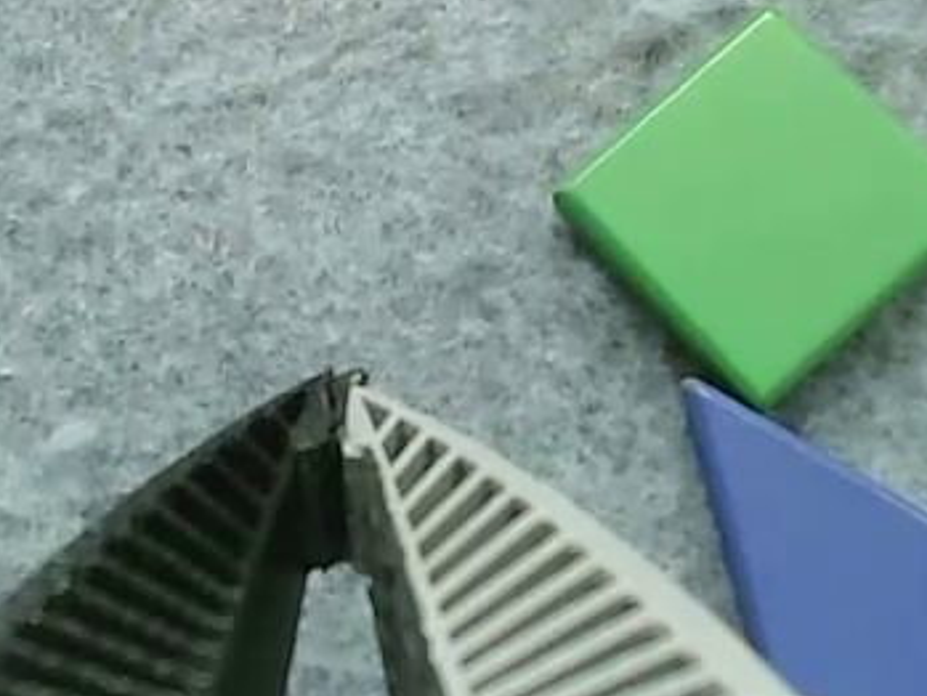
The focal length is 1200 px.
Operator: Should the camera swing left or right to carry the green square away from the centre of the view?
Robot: left
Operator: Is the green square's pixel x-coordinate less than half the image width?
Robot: no
